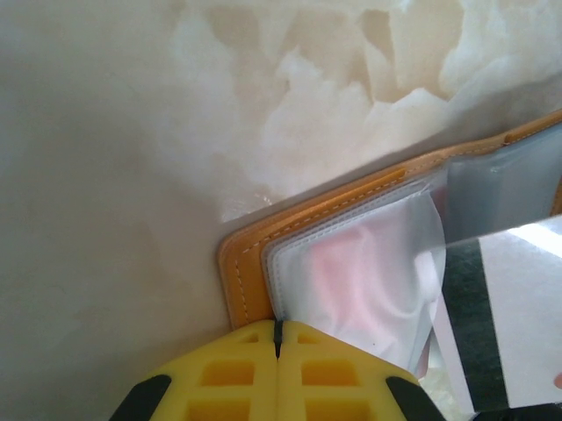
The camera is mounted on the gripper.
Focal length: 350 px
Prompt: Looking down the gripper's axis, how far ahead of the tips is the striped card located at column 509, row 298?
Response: 1.6 centimetres

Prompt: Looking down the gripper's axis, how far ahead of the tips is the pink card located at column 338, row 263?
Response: 0.7 centimetres

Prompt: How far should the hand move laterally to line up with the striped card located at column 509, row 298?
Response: 7.3 centimetres to the right

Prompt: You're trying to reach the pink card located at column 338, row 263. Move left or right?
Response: Right

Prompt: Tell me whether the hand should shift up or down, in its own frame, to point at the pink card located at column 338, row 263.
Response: Up

